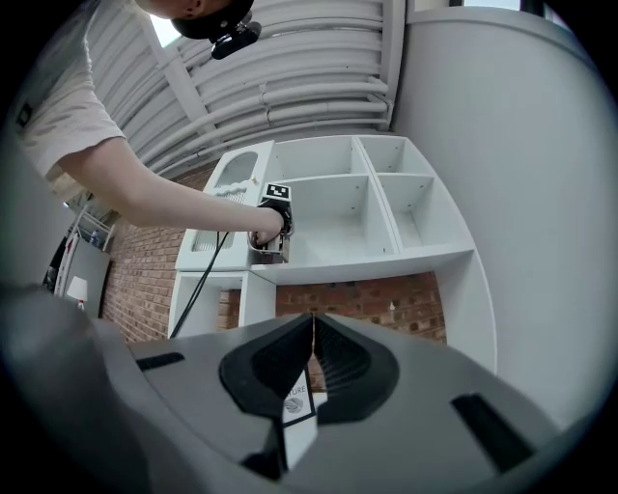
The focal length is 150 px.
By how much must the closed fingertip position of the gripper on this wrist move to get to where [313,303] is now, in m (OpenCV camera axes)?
(0.016, 0.208, 0.492)

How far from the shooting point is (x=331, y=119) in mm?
1064

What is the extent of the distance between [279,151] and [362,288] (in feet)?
2.561

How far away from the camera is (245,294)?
13.25 inches

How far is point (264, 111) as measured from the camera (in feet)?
3.242

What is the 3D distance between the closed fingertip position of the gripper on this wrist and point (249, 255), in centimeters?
31.2

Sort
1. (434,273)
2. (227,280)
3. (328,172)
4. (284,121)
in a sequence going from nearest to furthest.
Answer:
(227,280)
(434,273)
(328,172)
(284,121)

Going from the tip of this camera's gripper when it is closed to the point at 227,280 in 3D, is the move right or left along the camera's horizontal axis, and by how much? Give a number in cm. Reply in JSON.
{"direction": "left", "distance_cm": 25.5}

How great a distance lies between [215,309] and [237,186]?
20.37 inches

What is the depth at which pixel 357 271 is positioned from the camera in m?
0.423

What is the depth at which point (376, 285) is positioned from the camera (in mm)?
601

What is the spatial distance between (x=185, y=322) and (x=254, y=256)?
13.81 inches

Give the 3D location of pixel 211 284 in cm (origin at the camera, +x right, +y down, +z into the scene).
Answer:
(-38.9, 16.2, 49.5)

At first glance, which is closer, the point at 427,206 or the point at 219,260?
the point at 219,260

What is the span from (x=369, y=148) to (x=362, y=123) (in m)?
0.928

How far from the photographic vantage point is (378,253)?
0.465m

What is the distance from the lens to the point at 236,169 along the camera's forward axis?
582 millimetres

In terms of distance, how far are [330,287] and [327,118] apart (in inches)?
54.50

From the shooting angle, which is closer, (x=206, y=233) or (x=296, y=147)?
(x=206, y=233)

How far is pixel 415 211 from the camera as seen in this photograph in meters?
0.613

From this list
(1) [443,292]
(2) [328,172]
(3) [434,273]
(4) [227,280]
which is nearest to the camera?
(4) [227,280]

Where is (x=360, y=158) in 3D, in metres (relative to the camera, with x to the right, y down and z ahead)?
(0.206, -0.352, 0.541)

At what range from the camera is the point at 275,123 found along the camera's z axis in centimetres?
108.2

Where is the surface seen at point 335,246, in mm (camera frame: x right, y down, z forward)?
(108, 16, 636)

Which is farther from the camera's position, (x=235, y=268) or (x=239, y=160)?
(x=239, y=160)

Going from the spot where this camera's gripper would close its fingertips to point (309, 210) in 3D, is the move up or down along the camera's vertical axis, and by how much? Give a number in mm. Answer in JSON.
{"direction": "up", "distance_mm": 199}

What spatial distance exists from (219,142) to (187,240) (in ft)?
4.527
